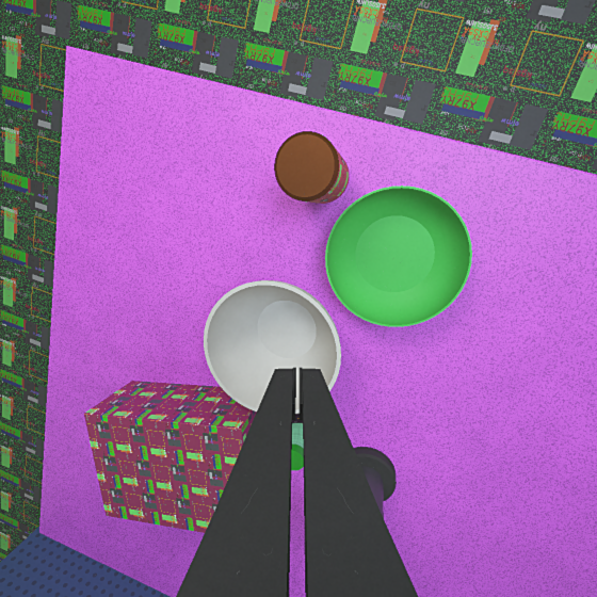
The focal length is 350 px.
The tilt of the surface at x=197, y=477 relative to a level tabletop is 0°.
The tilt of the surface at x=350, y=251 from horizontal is 33°.
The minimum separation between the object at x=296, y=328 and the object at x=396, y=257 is 0.8 inches.
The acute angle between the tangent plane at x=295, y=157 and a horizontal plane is 0°.
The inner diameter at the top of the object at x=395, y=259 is 6.4 inches.
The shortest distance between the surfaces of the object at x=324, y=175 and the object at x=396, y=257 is 0.8 inches.
